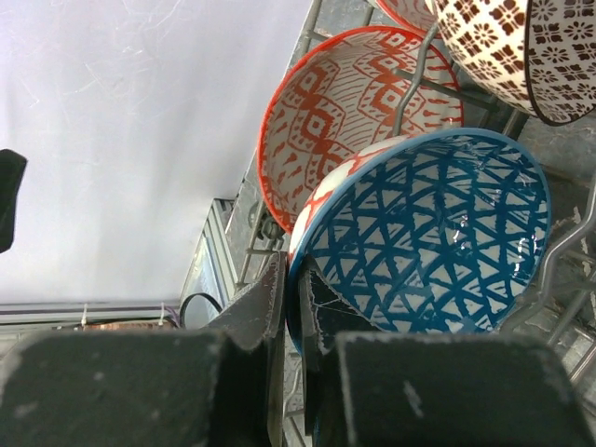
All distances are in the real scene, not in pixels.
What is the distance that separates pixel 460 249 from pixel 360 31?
112 mm

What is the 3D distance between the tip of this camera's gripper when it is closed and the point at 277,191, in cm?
5.9

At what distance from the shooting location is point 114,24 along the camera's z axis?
41.2 cm

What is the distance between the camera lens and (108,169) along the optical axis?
53.2 cm

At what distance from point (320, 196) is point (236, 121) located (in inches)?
17.88

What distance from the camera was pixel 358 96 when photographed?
217mm

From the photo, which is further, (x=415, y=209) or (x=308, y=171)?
(x=308, y=171)

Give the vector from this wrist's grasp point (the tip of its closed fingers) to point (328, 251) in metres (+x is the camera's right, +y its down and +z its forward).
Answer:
(0.016, -0.004, 0.018)

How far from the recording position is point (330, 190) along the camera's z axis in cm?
12.8

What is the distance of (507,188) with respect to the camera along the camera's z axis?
0.16 m

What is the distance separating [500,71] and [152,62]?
0.45 m

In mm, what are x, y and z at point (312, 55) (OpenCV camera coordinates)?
(6, -73, 157)

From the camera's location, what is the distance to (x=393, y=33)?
165mm

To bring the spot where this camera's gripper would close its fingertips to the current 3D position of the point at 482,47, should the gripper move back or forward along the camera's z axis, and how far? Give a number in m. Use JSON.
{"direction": "back", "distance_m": 0.042}

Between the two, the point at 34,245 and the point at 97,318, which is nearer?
the point at 34,245

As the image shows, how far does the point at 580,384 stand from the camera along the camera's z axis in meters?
0.16

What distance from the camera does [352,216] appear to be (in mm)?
170

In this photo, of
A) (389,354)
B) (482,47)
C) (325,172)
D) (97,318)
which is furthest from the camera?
(97,318)

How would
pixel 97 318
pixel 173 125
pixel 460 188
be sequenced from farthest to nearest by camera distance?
1. pixel 97 318
2. pixel 173 125
3. pixel 460 188

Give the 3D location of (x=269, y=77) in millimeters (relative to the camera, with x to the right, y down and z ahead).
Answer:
(-41, -210, 518)

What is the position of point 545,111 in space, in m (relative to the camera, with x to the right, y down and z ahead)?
(0.085, -0.039, 0.123)

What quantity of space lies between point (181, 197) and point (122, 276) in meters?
0.21

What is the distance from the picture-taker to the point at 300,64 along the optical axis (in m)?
0.16

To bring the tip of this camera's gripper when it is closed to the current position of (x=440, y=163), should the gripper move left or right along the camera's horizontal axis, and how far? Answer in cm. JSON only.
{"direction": "right", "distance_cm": 6.5}

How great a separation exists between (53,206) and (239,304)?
0.57 meters

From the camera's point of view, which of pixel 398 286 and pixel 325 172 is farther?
pixel 325 172

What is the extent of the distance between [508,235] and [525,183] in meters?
0.03
